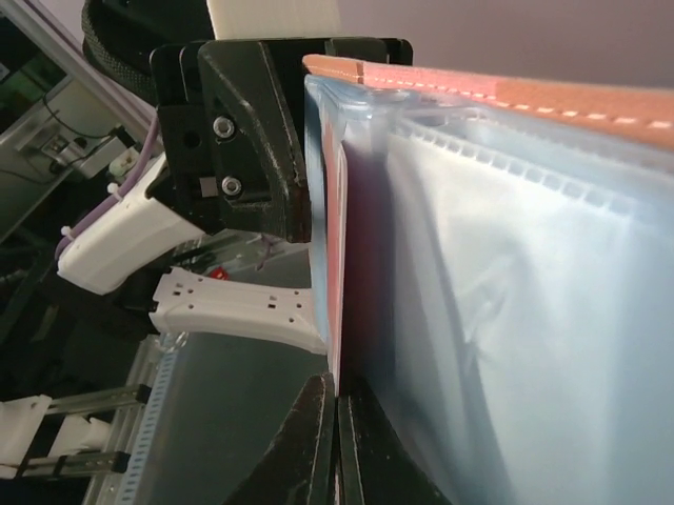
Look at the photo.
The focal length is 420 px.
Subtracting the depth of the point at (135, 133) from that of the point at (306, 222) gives -21 inches.
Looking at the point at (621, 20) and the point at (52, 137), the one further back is the point at (52, 137).
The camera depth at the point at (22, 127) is 27 inches.
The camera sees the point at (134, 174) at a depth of 12 inches.
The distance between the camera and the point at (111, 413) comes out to 31 inches.
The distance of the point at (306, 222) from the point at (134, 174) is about 10 inches.
